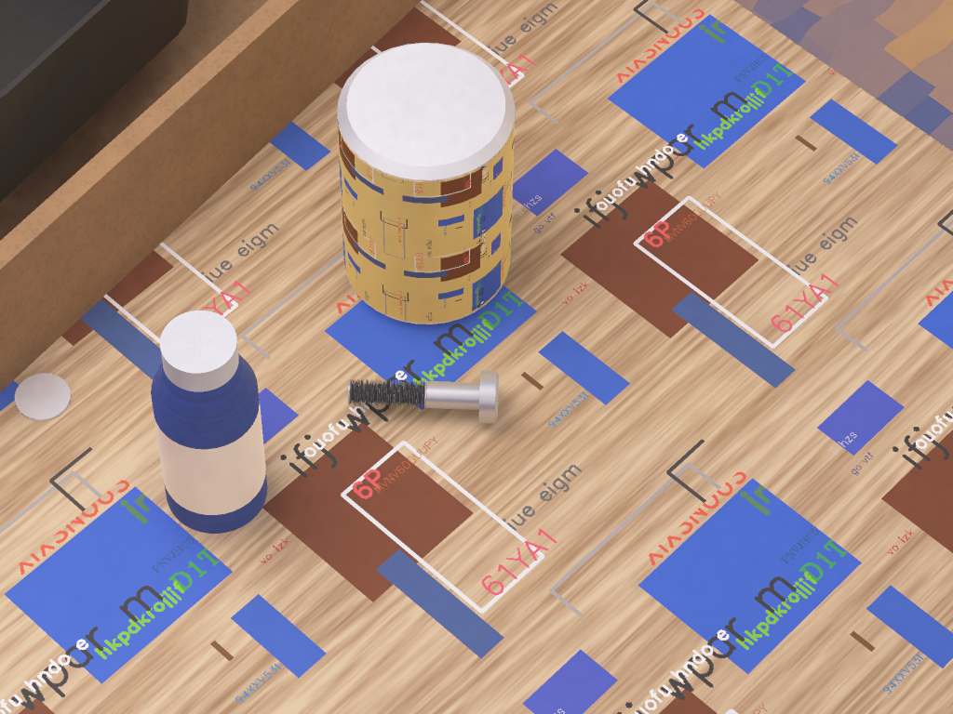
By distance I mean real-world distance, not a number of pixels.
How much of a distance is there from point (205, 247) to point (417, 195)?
14.3 cm

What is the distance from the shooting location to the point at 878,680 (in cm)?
114.3

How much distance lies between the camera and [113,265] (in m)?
1.240

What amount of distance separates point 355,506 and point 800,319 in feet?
0.713

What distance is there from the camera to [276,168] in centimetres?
129.0

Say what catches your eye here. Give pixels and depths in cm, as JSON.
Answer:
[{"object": "bottle", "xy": [208, 425], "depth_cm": 111.5}, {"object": "coin", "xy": [42, 397], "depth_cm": 121.5}]

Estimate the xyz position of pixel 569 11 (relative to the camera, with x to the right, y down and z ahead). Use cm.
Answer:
(4.4, -16.5, 134.6)

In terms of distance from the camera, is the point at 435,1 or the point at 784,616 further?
the point at 435,1

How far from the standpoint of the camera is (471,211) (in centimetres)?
117.9

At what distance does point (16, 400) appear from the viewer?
1.214 meters

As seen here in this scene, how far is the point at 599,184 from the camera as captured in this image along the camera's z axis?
50.67 inches

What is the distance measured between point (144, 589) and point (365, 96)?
0.224 metres

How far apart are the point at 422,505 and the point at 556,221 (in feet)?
0.530

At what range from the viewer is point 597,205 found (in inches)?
50.39

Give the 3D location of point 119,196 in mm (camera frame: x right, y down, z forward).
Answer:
(-153, -69, 1212)

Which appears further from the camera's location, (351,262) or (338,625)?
(351,262)

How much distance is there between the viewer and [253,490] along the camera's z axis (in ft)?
3.831

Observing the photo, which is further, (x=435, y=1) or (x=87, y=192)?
(x=435, y=1)
